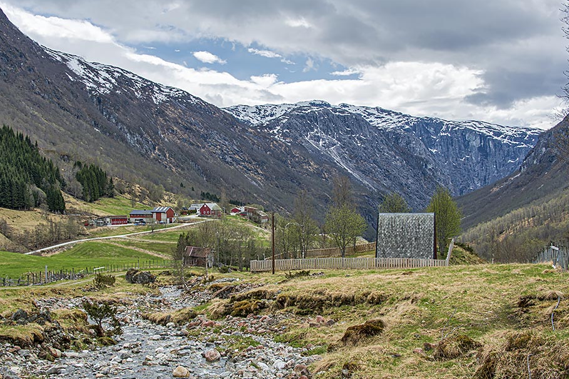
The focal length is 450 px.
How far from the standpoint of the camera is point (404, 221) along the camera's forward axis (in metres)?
61.8

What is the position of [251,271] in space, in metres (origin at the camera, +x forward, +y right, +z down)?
(64.93, -4.77, 11.91)

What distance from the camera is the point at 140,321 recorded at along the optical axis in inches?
1264

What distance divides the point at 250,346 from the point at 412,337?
7483 millimetres

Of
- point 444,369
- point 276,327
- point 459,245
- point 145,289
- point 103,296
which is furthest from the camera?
point 459,245

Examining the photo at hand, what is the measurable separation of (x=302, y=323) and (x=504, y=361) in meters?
14.0

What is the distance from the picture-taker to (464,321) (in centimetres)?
1865

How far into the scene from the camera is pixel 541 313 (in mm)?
17808

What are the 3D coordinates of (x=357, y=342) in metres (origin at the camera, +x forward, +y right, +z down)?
(18.12, 2.86, 6.09)

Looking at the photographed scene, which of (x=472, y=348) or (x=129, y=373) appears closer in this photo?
(x=472, y=348)

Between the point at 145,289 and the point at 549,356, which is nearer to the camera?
the point at 549,356

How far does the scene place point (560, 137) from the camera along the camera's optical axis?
17850mm

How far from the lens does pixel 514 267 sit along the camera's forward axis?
3377cm

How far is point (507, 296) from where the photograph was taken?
21.7m

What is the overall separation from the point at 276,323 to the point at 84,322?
37.9 ft

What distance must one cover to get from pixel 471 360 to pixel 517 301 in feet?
27.5

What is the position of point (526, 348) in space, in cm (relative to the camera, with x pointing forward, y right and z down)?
(1205, 621, 412)

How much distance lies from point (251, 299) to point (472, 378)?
22.1 meters

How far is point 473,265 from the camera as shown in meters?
40.5

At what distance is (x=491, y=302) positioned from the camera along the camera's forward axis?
20998mm

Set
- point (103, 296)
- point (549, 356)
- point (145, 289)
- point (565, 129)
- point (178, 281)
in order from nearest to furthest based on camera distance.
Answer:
point (549, 356) → point (565, 129) → point (103, 296) → point (145, 289) → point (178, 281)

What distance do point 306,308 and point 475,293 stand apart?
9.52 m

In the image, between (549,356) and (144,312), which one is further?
(144,312)
